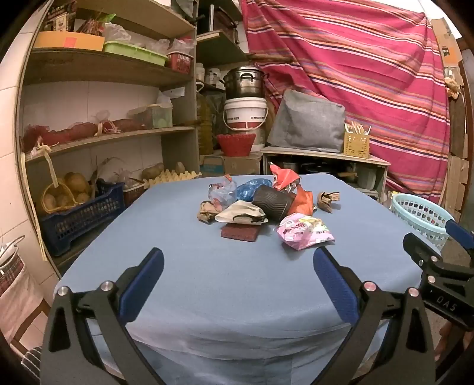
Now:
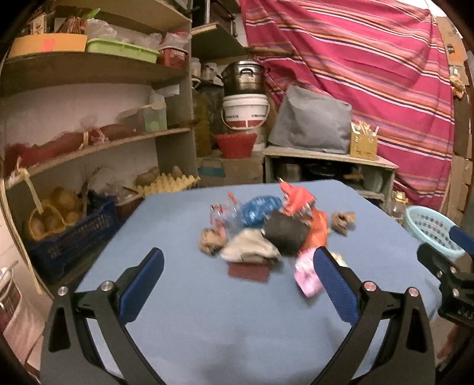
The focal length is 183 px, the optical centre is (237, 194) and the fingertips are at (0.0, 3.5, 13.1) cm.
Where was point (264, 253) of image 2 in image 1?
[252, 214]
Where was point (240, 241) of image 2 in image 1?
[232, 207]
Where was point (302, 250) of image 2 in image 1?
[286, 215]
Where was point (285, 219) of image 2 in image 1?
[272, 190]
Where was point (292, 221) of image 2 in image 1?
[278, 192]
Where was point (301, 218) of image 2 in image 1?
[286, 192]
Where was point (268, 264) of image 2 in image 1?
[256, 225]
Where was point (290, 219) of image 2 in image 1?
[276, 191]
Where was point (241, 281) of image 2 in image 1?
[232, 240]
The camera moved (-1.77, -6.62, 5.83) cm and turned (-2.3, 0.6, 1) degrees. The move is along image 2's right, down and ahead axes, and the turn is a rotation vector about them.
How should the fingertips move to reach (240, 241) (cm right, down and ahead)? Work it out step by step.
Same point in image 1: (232, 207)
Lens distortion: small
With the camera's turn undone = (232, 207) rotated by (2.3, -0.6, -1) degrees = (230, 200)
Shift in y = 200 - 241 = -41 px
Pixels from centre = 200 - 194 = 6 px
Depth = (focal length × move down - pixels from centre × move ahead) / shift = (183 × (-6.62) - 6 × 5.83) / (-41) = (-1211.46 - 34.98) / (-41) = -1246.44 / (-41) = 30.4 cm
Right of the camera ≈ 0.5 cm
Down from the camera ≈ 8.1 cm
Offset = (right, down, depth) - fingertips = (0.5, 8.1, 30.4) - (0.0, 3.5, 13.1) = (0.5, 4.6, 17.3) cm
Is that point where the fingertips would close? no
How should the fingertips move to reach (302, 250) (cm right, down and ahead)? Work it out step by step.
Same point in image 1: (286, 215)
Lens distortion: too large to triangulate
Estimated depth ≈ 29.4 cm
Right of the camera ≈ 11.3 cm
Down from the camera ≈ 9.7 cm
Offset = (right, down, depth) - fingertips = (11.3, 9.7, 29.4) - (0.0, 3.5, 13.1) = (11.3, 6.2, 16.3) cm
Is that point where the fingertips would close? no
